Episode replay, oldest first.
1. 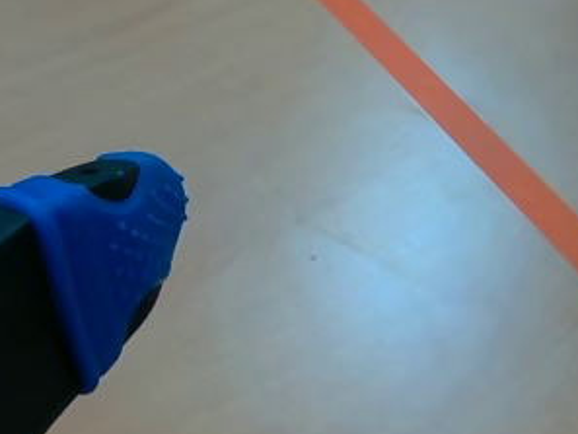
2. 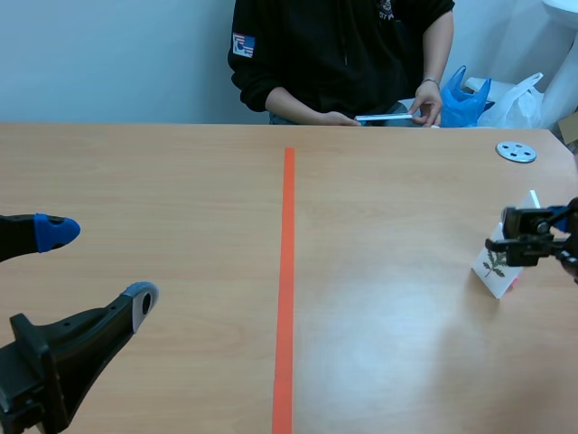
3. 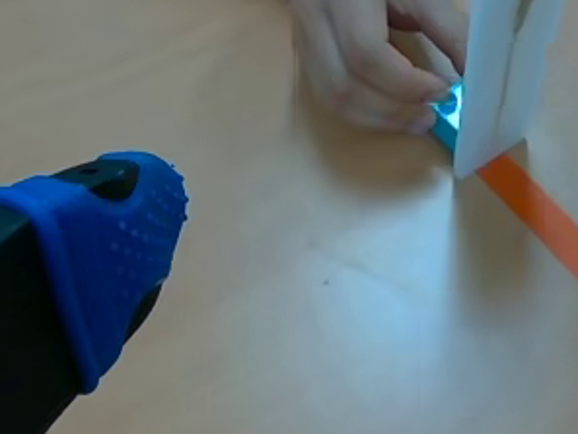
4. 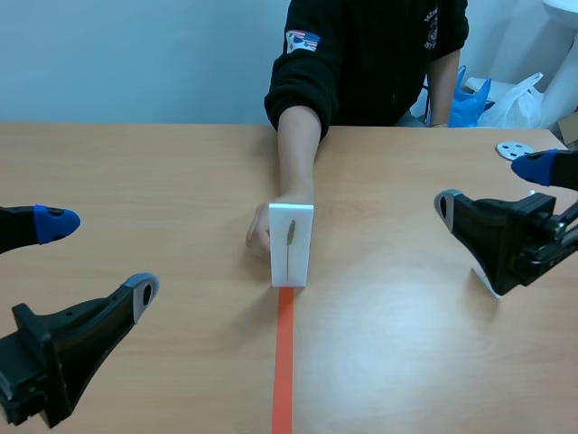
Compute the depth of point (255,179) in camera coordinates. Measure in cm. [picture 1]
Close to 36 cm.

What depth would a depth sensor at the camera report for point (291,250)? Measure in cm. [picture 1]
The camera is 34 cm from point (291,250).

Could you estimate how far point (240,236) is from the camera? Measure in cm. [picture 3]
Point (240,236) sits about 35 cm away.

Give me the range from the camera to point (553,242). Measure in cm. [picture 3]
The depth is 33 cm.

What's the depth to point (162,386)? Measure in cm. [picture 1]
I'd say 31 cm.

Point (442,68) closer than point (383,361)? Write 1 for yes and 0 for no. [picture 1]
0

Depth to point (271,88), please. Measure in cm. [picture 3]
40 cm or so.

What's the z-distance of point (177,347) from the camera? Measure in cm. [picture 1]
Somewhere near 32 cm.

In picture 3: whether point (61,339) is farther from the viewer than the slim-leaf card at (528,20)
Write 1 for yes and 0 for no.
0

